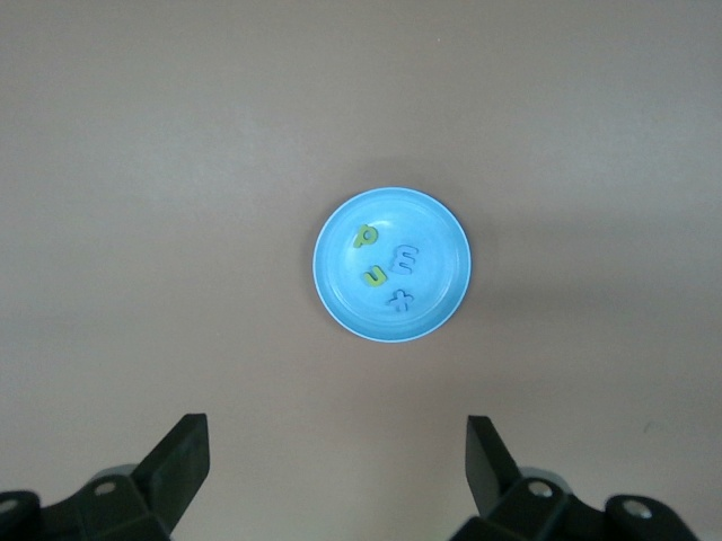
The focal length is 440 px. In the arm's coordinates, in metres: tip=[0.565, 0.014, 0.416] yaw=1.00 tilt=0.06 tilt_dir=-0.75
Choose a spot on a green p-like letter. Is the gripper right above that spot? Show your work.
Green p-like letter: pixel (367, 236)
Going straight down, the gripper lands at: (360, 276)
Gap right in the image ≈ 0.011 m
Gap up in the image ≈ 0.053 m
Image right, in the arm's axes = (cos(yaw), sin(yaw)) = (cos(1.00), sin(1.00)) = (0.540, 0.841)
Image up, in the arm's axes = (-sin(yaw), cos(yaw)) = (-0.841, 0.540)
Move = gap right × image right + gap up × image up = 0.011 × (0.540, 0.841) + 0.053 × (-0.841, 0.540) = (-0.039, 0.038) m
Goal = tip + move = (0.565, 0.014) + (-0.039, 0.038) = (0.526, 0.052) m
Length of the move = √((-0.039)² + 0.038²) = 0.054 m
Lined up (within 0.02 m)? 0.054 ≥ 0.02, so no
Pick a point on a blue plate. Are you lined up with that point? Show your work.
Blue plate: pixel (392, 256)
Going straight down, the gripper lands at: (360, 276)
Gap right in the image ≈ 0.043 m
Gap up in the image ≈ 0.026 m
Image right, in the arm's axes = (cos(yaw), sin(yaw)) = (cos(1.00), sin(1.00)) = (0.540, 0.841)
Image up, in the arm's axes = (-sin(yaw), cos(yaw)) = (-0.841, 0.540)
Move = gap right × image right + gap up × image up = 0.043 × (0.540, 0.841) + 0.026 × (-0.841, 0.540) = (0.001, 0.050) m
Goal = tip + move = (0.565, 0.014) + (0.001, 0.050) = (0.566, 0.064) m
Length of the move = √(0.001² + 0.050²) = 0.050 m
Lined up (within 0.02 m)? 0.050 ≥ 0.02, so no
